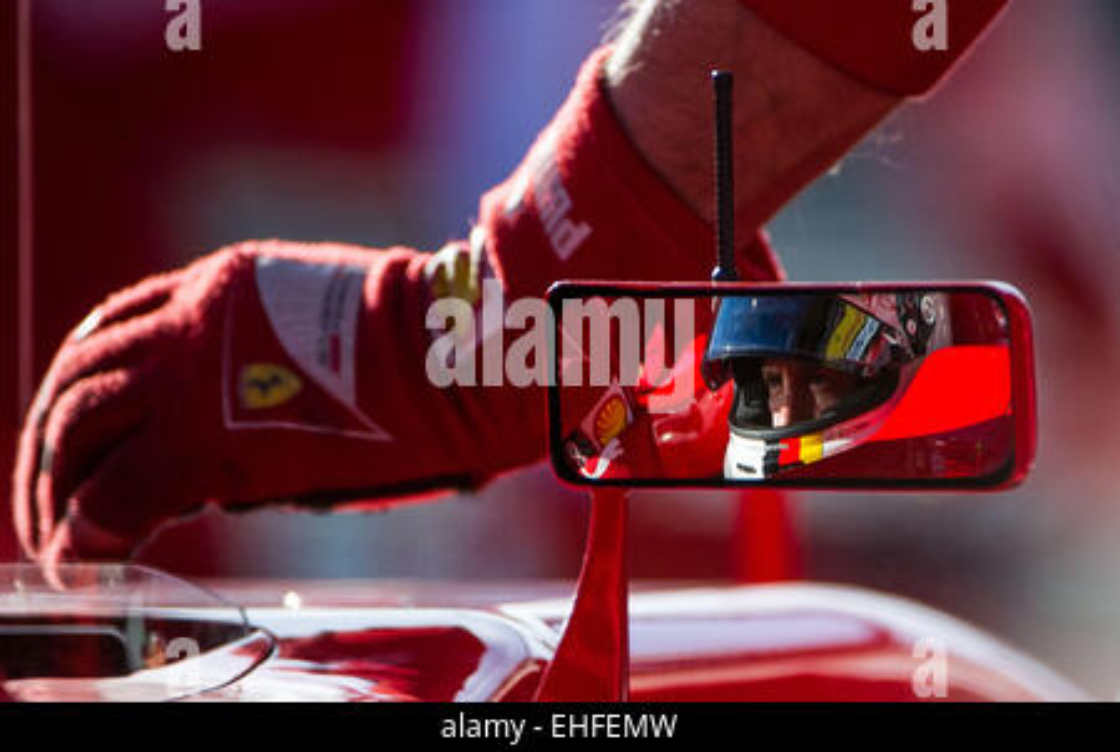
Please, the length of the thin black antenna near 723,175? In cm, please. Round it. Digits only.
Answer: 7
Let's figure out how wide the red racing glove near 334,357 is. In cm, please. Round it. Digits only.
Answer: 12
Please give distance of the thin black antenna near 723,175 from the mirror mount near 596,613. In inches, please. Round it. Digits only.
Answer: 6
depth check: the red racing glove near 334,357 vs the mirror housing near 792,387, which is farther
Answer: red racing glove
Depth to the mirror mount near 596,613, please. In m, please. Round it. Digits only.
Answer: 0.58
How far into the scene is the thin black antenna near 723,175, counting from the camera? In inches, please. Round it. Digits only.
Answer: 23
